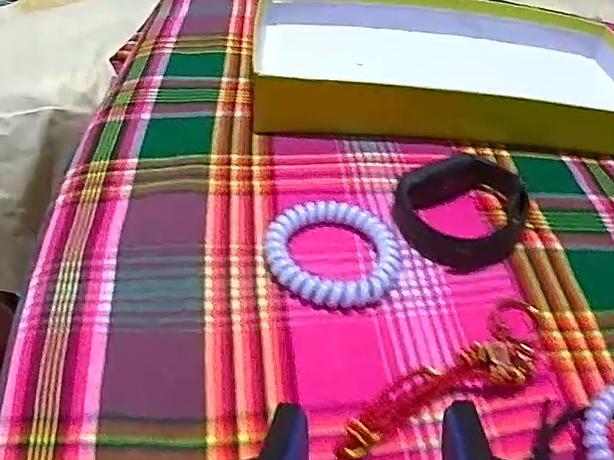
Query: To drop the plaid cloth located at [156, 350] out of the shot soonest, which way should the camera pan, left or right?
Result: right
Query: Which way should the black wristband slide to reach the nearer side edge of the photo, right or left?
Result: right
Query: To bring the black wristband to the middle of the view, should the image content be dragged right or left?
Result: left
